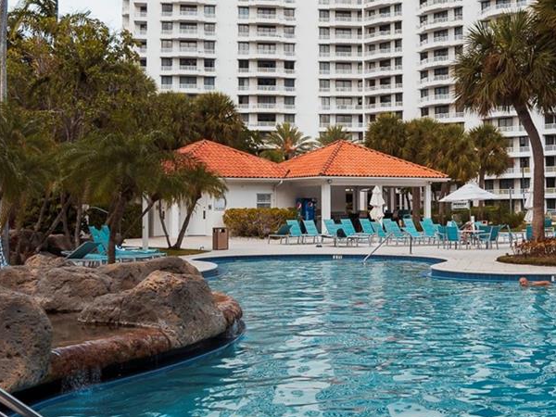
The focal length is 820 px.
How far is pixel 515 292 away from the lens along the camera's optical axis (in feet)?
50.9

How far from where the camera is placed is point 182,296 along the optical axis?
1033 centimetres

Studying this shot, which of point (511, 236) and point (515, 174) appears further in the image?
point (515, 174)

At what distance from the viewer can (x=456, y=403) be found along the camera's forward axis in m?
7.60

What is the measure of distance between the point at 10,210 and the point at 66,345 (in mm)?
9720

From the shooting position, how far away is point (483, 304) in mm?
14080

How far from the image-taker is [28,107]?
2709 centimetres

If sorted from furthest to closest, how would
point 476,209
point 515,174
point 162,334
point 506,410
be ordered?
point 515,174, point 476,209, point 162,334, point 506,410

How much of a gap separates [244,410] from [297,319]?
5646 mm

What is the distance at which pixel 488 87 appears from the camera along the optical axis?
2281cm

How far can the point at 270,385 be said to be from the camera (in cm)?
868

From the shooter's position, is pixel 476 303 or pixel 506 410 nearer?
pixel 506 410

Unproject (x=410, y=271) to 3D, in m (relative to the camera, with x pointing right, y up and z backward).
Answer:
(3.44, -1.59, -20.89)

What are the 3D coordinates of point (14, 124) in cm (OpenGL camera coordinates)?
(-406, 134, -1340)

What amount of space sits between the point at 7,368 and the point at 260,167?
29.8 metres

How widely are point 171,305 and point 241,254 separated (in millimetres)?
15255

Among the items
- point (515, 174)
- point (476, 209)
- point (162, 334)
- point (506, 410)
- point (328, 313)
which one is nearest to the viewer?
point (506, 410)

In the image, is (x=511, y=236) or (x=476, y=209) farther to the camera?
(x=476, y=209)

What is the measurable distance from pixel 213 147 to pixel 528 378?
29.5 meters

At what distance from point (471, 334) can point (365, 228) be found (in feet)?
64.6

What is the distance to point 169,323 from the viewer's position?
10.0 m

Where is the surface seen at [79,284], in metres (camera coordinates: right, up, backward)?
(-2.67, -1.01, -11.79)

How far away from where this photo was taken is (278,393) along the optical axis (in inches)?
328
